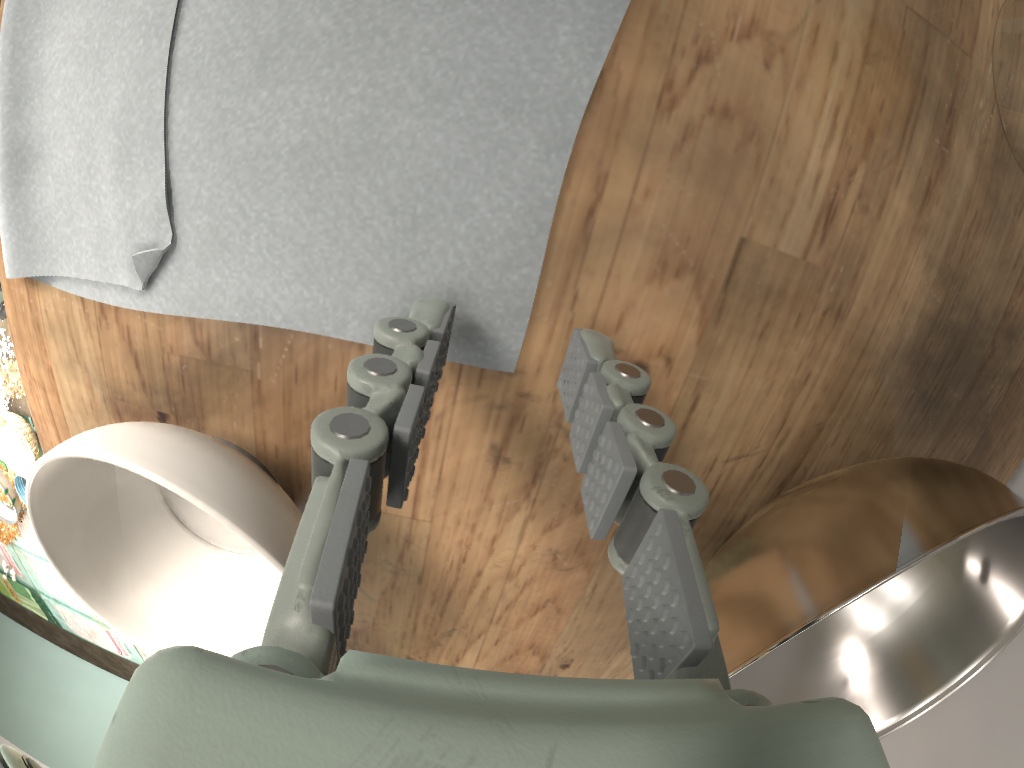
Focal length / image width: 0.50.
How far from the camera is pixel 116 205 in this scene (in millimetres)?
146

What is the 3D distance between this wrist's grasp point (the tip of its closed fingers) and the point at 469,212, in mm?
54

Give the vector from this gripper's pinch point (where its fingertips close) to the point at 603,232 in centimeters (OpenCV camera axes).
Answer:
(3.1, -4.7, 1.1)

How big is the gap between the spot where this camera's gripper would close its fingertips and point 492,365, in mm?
34

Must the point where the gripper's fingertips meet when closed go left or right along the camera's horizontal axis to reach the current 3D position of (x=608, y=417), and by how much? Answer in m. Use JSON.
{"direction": "right", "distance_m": 0.025}

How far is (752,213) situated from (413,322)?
0.119 m

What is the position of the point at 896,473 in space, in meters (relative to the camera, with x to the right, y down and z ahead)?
(0.138, 0.032, 0.145)

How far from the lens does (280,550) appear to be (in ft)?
0.482

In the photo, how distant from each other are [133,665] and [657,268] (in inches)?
144.58

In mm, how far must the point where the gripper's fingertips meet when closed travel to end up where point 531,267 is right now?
39

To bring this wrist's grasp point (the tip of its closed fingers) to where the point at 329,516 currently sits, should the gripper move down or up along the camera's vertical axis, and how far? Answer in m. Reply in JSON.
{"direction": "down", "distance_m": 0.024}

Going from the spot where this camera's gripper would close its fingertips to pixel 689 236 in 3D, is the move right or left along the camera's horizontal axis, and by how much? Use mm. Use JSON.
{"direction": "right", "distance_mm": 61}

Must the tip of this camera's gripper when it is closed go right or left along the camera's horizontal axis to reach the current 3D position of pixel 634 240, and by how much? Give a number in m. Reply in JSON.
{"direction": "right", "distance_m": 0.042}

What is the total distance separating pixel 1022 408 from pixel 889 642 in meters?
0.165

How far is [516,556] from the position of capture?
0.236 m

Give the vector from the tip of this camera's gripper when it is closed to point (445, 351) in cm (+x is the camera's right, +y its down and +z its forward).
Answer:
(-1.9, -0.7, 0.3)

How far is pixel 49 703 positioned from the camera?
1.946 m

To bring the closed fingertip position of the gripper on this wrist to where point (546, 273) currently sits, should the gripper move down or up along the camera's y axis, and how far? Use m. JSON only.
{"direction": "up", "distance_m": 0.034}

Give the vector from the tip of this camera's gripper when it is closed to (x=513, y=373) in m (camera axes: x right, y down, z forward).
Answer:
(0.002, -0.001, 0.037)

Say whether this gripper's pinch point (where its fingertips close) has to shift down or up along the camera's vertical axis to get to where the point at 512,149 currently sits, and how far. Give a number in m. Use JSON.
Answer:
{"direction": "up", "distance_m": 0.069}
